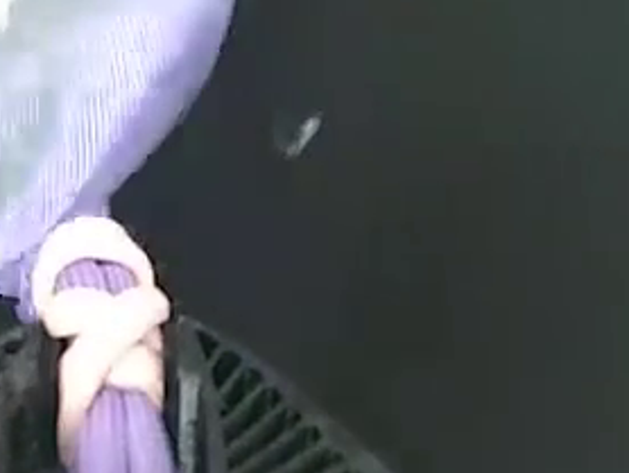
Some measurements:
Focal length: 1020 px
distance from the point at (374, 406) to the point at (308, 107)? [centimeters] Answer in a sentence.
I get 11.4 centimeters.
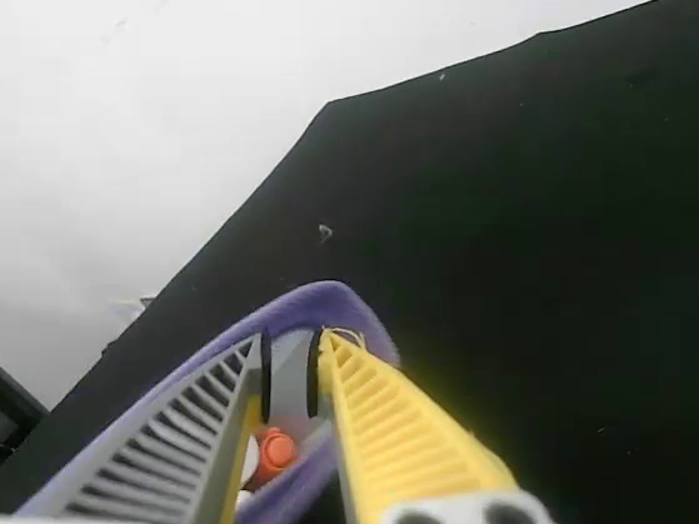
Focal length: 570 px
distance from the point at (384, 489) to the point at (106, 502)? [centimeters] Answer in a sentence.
I get 3.9 centimeters.
